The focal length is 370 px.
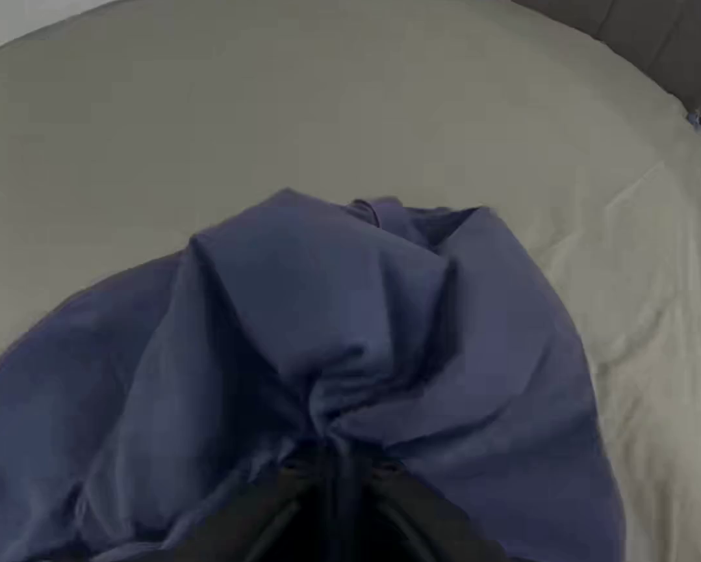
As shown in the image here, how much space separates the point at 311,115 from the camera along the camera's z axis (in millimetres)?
258

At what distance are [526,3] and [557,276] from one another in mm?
973

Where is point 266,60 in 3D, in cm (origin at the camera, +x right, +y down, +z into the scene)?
(-8.0, -21.5, 31.1)

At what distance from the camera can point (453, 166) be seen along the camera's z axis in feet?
0.81

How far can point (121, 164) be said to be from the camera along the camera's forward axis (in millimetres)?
203

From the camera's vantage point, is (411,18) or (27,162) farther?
(411,18)

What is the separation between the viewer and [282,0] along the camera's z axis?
46.4cm

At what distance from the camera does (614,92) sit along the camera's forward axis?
1.465 ft

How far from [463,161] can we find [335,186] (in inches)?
4.09

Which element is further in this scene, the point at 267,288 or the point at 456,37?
the point at 456,37

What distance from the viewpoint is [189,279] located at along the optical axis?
10.9 cm

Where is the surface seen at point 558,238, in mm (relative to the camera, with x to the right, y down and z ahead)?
(142, -30, 227)

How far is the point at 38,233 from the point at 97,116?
0.13 m

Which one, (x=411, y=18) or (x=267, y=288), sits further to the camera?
(x=411, y=18)

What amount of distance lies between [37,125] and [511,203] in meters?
0.39

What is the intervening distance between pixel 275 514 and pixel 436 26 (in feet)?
1.98

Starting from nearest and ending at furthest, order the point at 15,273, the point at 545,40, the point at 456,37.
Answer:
the point at 15,273 < the point at 456,37 < the point at 545,40

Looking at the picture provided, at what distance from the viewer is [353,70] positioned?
315mm

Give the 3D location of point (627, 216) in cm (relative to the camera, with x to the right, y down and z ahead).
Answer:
(24.5, -5.8, 26.4)

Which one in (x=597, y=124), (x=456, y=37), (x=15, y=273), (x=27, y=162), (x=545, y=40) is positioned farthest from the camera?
(x=545, y=40)

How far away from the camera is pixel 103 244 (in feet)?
0.55

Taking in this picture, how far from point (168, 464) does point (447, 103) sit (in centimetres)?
33.4

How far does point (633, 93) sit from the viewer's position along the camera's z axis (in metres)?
0.46
